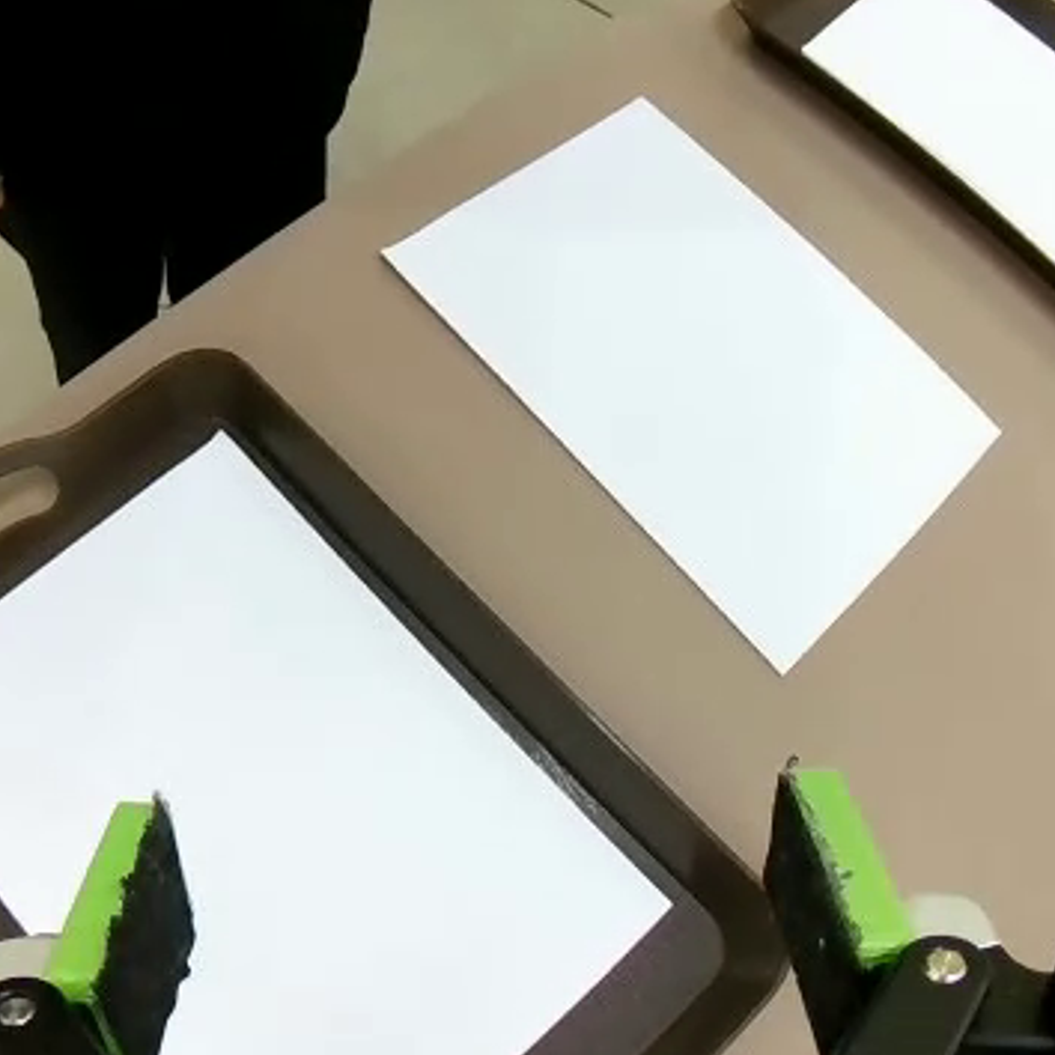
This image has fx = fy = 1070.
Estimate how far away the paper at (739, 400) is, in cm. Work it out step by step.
True size ≈ 28.3 cm
Edges: (517, 177), (896, 557)
Size in the image = sqrt((896 - 517)^2 + (557 - 177)^2) = 537 px
Depth = focal length * true size / size in the image = 1070 * 28.3 / 537 = 56.4 cm
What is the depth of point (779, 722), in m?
0.46
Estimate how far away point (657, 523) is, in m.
0.49
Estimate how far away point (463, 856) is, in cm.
42.1
